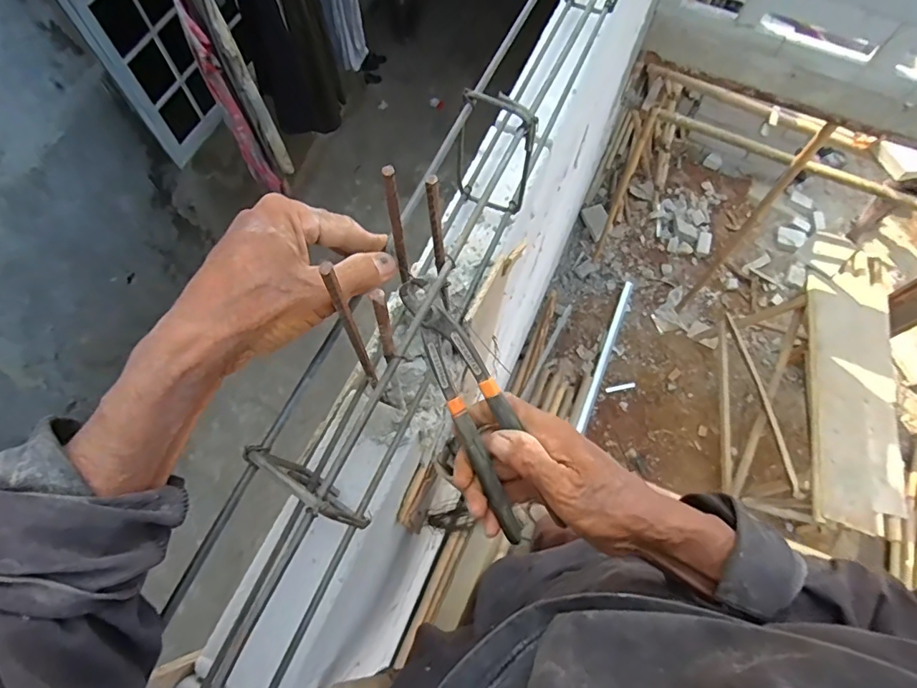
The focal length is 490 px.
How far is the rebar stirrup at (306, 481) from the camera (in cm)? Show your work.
Edge pixels: (250, 445), (363, 528)
Real size ≈ 10.0 cm
Apparent size = √((363 − 250)² + (528 − 445)²) = 140 px
Distance from the camera = focal length × real size ÷ apparent size = 490 × 10.0 ÷ 140 = 35.0 cm
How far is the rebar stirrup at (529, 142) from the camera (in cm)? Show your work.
Edge pixels: (518, 103), (501, 210)
Real size ≈ 10.3 cm
Apparent size = √((518 − 501)² + (210 − 103)²) = 108 px
Distance from the camera = focal length × real size ÷ apparent size = 490 × 10.3 ÷ 108 = 46.7 cm
